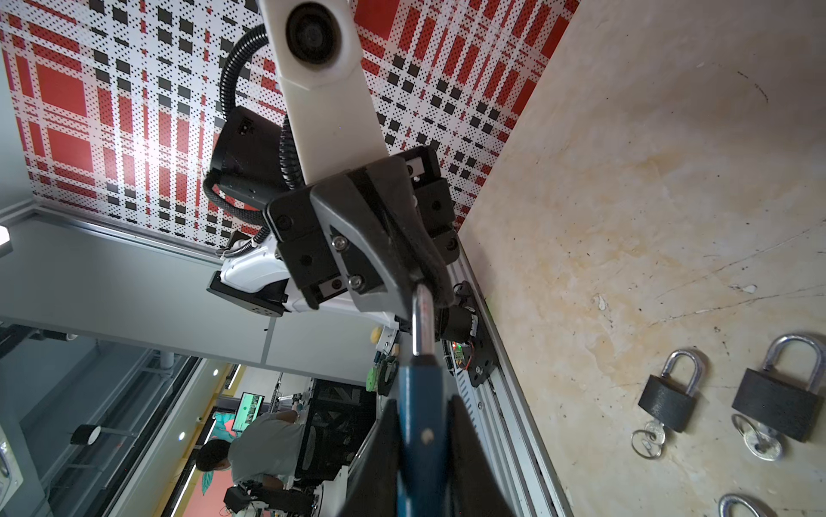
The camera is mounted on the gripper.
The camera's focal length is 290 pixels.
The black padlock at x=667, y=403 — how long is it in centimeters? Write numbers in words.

Six centimetres.

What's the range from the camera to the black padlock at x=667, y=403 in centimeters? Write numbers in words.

Twenty-three centimetres.

